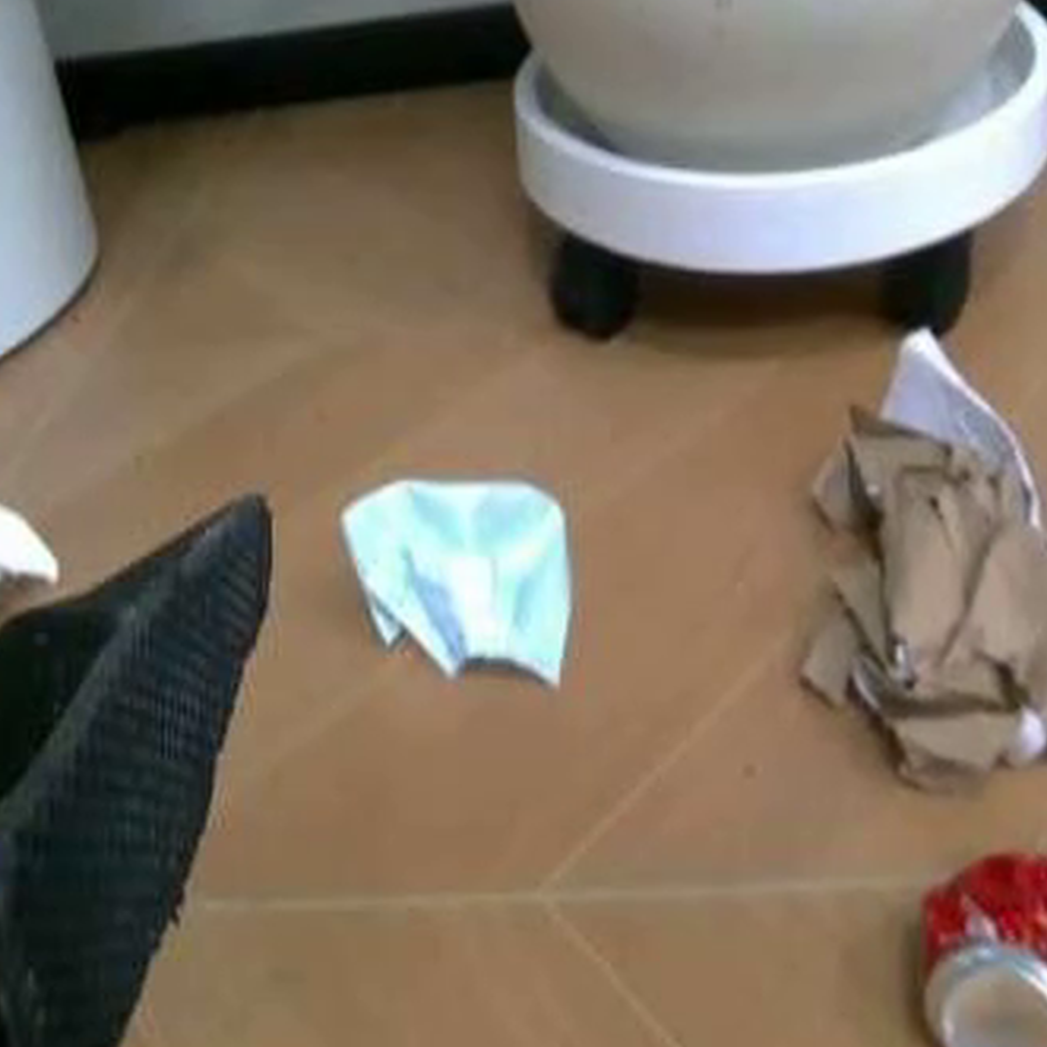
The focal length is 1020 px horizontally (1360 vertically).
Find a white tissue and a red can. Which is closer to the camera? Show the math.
White tissue: at (460, 561), depth ≈ 53.9 cm
Red can: at (1035, 934), depth ≈ 35.4 cm
Comparison: 35.4 < 53.9
Closer: red can
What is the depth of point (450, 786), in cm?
48.6
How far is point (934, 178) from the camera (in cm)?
63.3
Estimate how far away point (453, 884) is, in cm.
44.8
